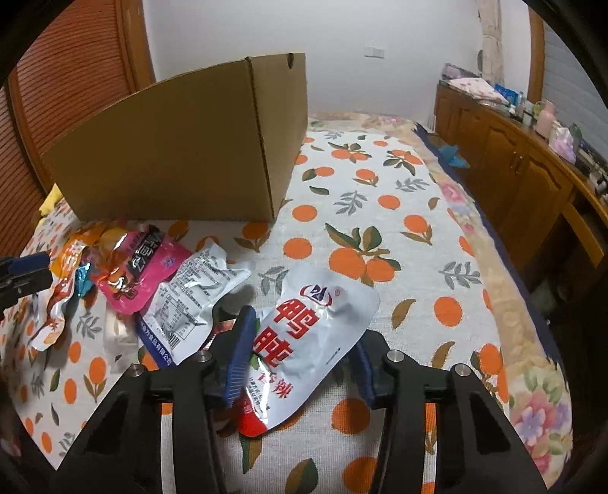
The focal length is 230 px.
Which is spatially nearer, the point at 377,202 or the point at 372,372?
the point at 372,372

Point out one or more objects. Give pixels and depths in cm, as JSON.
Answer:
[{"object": "white red-lettered pouch", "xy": [315, 334], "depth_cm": 9.5}]

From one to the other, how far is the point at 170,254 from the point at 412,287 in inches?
6.79

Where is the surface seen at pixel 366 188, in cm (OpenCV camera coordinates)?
(6.4, -5.9, 20.5)

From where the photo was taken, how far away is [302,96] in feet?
0.813

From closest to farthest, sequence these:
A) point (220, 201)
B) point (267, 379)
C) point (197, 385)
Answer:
point (197, 385) < point (267, 379) < point (220, 201)

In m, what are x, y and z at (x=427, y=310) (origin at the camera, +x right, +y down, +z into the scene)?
(0.077, 0.035, 0.121)

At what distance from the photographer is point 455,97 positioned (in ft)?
3.777

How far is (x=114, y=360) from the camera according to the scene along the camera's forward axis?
0.330 ft

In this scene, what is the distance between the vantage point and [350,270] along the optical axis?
5.76 inches

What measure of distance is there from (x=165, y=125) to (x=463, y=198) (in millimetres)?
820

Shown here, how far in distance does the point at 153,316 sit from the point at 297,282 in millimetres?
92

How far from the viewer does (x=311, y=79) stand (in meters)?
1.534

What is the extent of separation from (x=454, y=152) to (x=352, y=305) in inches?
70.82

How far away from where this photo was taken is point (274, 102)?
0.461 ft

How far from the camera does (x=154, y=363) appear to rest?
11.0 cm

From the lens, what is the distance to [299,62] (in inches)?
8.00

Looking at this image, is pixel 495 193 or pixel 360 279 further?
pixel 495 193
